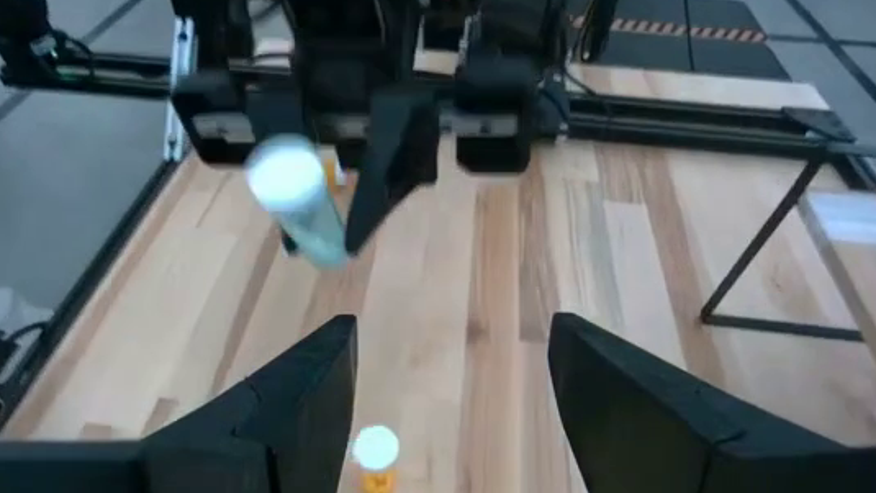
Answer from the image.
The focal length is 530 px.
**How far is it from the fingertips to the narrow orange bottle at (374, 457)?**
Close to 22.2 cm.

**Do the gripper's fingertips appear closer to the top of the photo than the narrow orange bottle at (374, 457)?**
Yes.

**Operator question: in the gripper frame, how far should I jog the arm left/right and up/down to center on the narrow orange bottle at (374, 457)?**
Move 2.9 cm left and 16.4 cm down.

